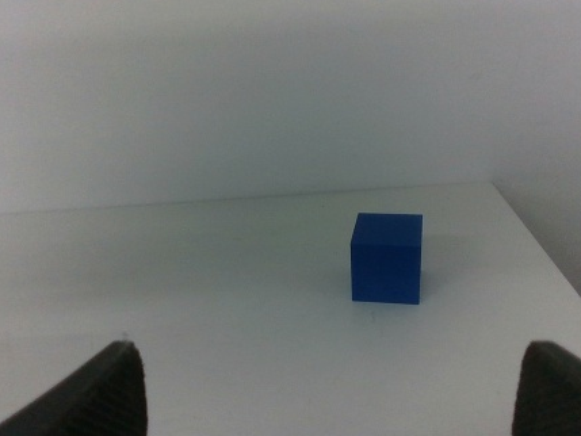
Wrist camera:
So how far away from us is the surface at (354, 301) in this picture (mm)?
approximately 468 millimeters
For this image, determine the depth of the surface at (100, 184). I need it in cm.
approximately 64.7 centimeters
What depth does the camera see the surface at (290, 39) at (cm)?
approximately 58.7 centimeters
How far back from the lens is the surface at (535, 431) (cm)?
approximately 10.9 centimeters
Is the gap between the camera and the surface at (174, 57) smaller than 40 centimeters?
no
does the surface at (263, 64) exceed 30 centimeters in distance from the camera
yes
